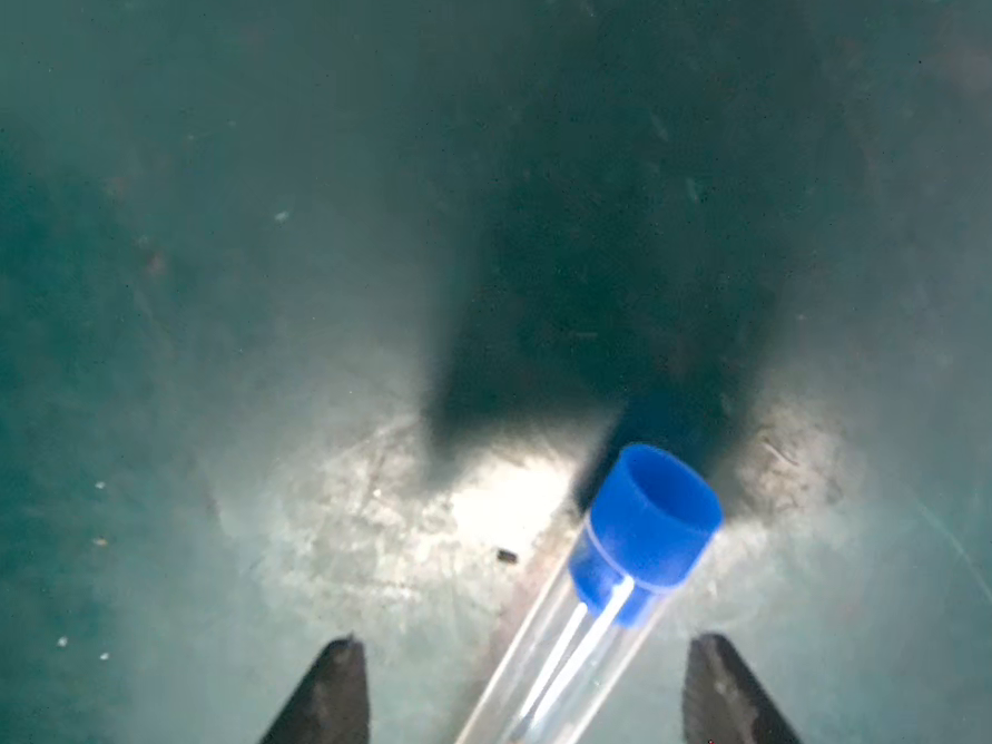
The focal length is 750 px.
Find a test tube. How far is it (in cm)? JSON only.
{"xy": [649, 528], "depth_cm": 9.8}
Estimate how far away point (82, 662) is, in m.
0.132
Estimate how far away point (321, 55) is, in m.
0.100
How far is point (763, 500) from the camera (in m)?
0.110
